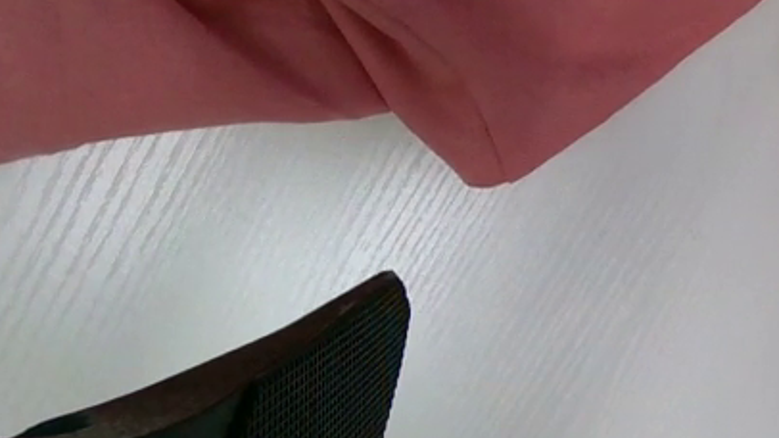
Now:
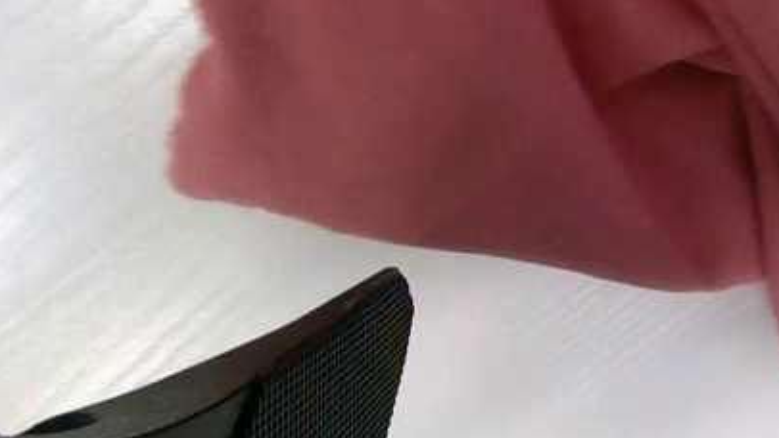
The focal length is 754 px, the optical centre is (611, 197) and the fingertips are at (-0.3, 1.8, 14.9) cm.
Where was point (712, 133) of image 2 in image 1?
[298, 15]
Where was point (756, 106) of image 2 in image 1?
out of view
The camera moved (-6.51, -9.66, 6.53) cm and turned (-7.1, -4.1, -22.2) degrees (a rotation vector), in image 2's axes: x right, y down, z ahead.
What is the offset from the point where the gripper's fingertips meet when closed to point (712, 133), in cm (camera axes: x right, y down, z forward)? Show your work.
Same point in image 1: (298, 15)
Lens distortion: small
Corrected for the turn = (298, 15) rotated by (7.1, 4.1, 22.2) degrees = (456, -179)
Shift in y = -179 - 133 = -312 px
Pixels from centre = -179 - 197 = -376 px
Depth = (focal length × move down - pixels from centre × move ahead) / shift = (754 × (-9.66) - (-376) × 6.53) / (-312) = (-7283.64 - (-2455.28)) / (-312) = -4828.36 / (-312) = 15.5 cm
Right of the camera = (x - centre x) × depth / focal length = (712 - 611) × 15.5 / 754 = 2.1 cm
Down from the camera = (y - centre y) × depth / focal length = (133 - 197) × 15.5 / 754 = -1.3 cm
Offset = (right, down, depth) - fingertips = (2.1, -1.3, 15.5) - (-0.3, 1.8, 14.9) = (2.4, -3.1, 0.6) cm
Is that point where the fingertips would close? no
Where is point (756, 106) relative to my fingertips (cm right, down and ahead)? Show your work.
Same point in image 1: out of view, so can't triangulate
Depth ≈ 14.7 cm
Right of the camera = (x - centre x) × depth / focal length = (756 - 611) × 14.7 / 754 = 2.8 cm
Down from the camera = (y - centre y) × depth / focal length = (106 - 197) × 14.7 / 754 = -1.8 cm
Offset = (right, down, depth) - fingertips = (2.8, -1.8, 14.7) - (-0.3, 1.8, 14.9) = (3.1, -3.6, -0.2) cm
Is that point where the fingertips would close? no
